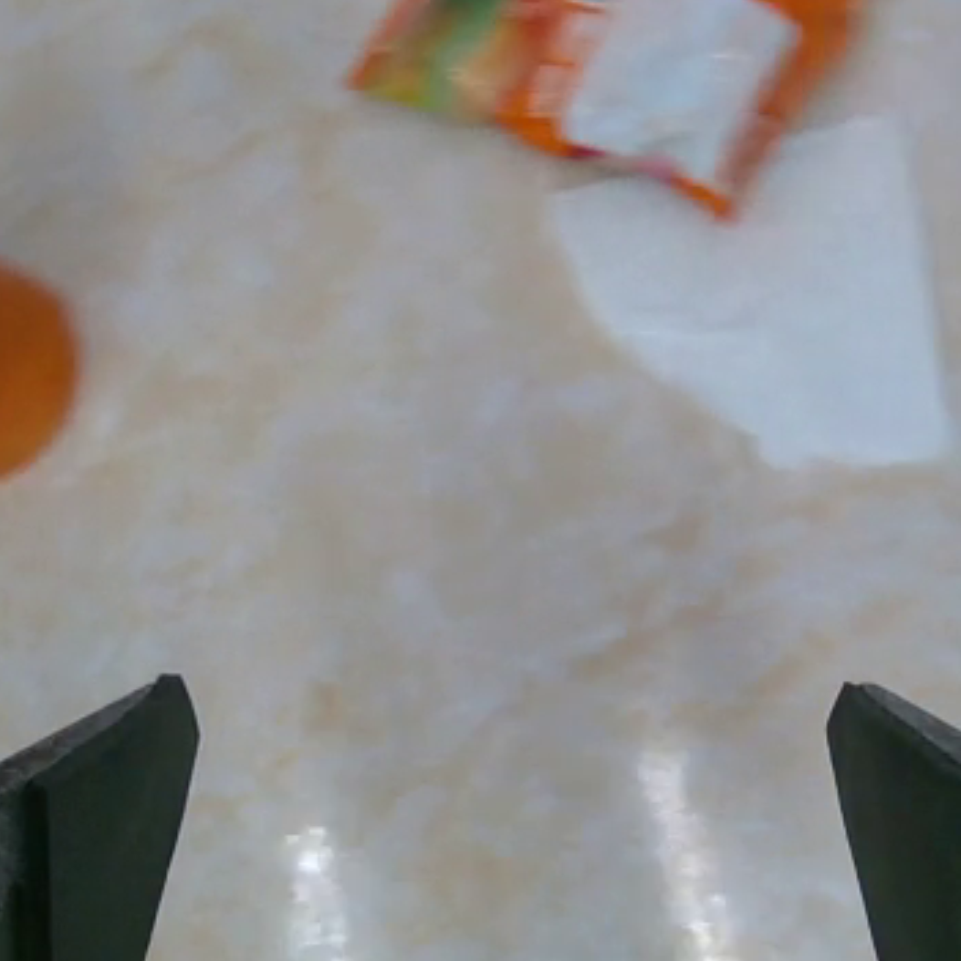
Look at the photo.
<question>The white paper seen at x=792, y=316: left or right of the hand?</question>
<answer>Right.</answer>
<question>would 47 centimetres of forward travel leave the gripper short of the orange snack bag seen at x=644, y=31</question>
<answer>No.</answer>
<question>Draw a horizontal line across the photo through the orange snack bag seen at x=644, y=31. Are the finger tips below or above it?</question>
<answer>Below.</answer>
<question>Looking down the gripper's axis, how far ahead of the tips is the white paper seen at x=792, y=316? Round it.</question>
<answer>0.20 metres.</answer>
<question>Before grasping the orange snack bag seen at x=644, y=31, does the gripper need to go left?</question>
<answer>No.</answer>
